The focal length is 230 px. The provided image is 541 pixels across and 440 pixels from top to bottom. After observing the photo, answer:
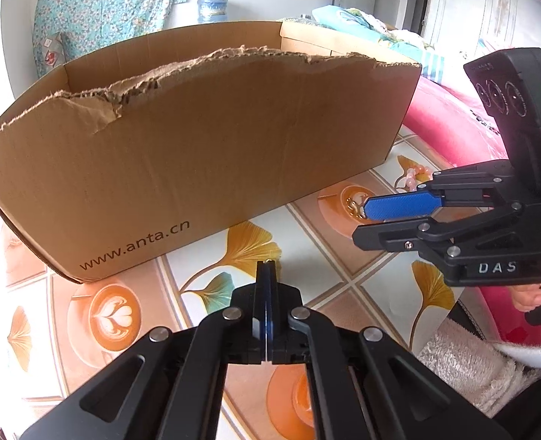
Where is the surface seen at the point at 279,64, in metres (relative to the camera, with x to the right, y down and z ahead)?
(0.004, -0.066, 0.082)

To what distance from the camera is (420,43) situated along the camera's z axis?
0.607 m

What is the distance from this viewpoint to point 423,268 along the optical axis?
14.5 centimetres

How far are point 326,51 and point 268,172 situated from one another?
7.73 inches

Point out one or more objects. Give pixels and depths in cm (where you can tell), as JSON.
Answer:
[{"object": "fluffy grey cloth", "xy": [464, 368]}, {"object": "open cardboard box", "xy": [203, 152], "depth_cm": 9.9}, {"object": "tablecloth", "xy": [339, 265], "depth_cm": 14.5}]

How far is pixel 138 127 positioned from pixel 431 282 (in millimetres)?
199

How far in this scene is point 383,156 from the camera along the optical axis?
20.9cm

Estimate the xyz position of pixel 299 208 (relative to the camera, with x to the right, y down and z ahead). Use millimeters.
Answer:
(22, -9, 174)

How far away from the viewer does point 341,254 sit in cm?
15.0

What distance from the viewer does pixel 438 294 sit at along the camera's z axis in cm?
13.1

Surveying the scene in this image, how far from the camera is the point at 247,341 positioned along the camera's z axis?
0.072 m

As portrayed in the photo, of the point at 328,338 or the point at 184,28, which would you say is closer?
the point at 328,338

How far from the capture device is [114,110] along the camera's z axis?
0.061 meters

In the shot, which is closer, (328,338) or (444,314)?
(328,338)

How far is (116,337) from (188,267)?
6.6cm

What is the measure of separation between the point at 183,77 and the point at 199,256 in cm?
10.6

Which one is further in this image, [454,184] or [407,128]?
[407,128]

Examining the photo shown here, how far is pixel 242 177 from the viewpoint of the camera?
0.417 ft
